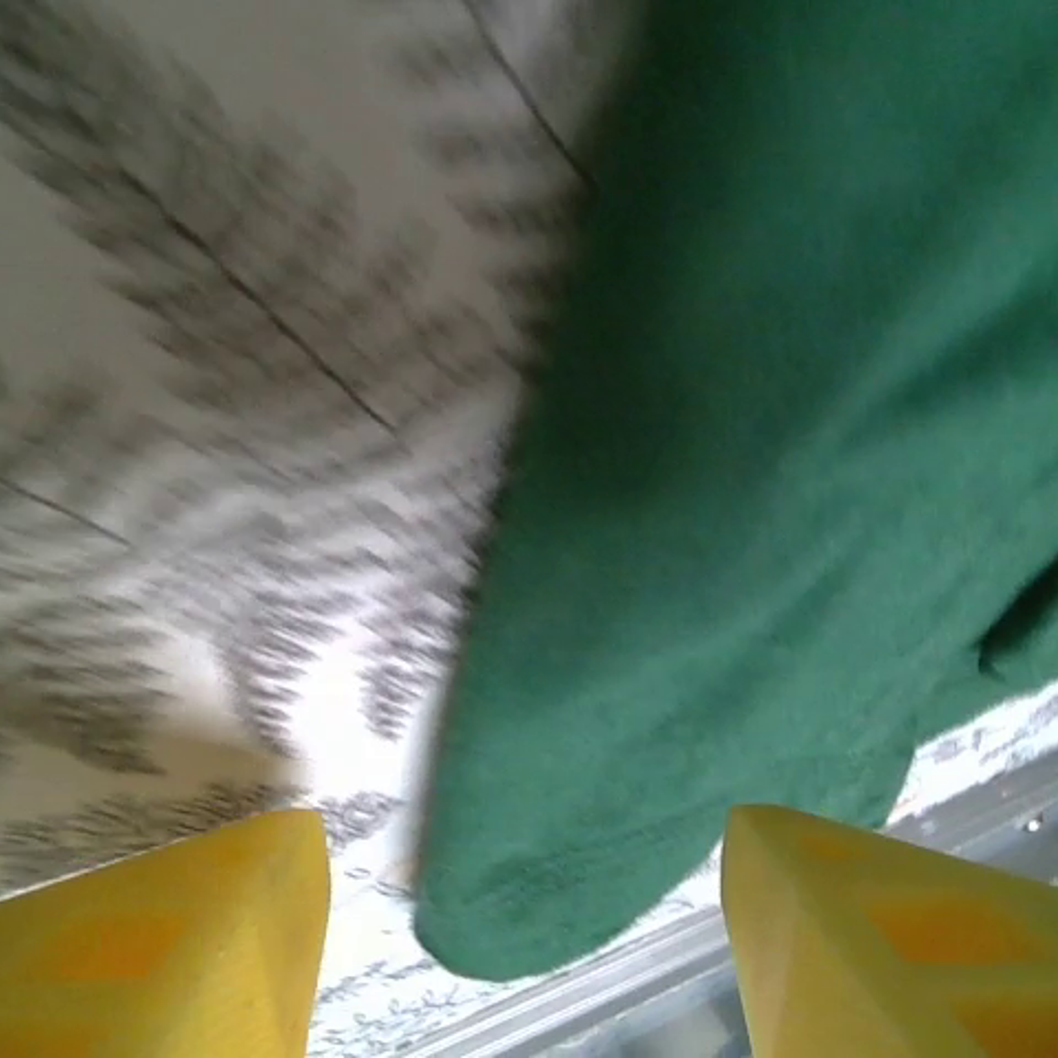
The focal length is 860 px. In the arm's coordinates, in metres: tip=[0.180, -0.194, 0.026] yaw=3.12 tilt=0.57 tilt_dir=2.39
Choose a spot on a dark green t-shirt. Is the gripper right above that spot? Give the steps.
Dark green t-shirt: pixel (862, 461)
Where the gripper would land: (480, 755)
Offset right in the image ≈ 0.045 m
Offset up in the image ≈ 0.030 m
Image right, in the arm's axes = (cos(yaw), sin(yaw)) = (cos(3.12), sin(3.12)) = (-1.000, 0.022)
Image up, in the arm's axes = (-sin(yaw), cos(yaw)) = (-0.022, -1.000)
Move = offset right × image right + offset up × image up = 0.045 × (-1.000, 0.022) + 0.030 × (-0.022, -1.000) = (-0.046, -0.029) m
New position = tip + move = (0.180, -0.194) + (-0.046, -0.029) = (0.134, -0.223) m
Distance to move = √((-0.046)² + (-0.029)²) = 0.054 m
Lined up (within 0.02 m)? 0.054 ≥ 0.02, so no
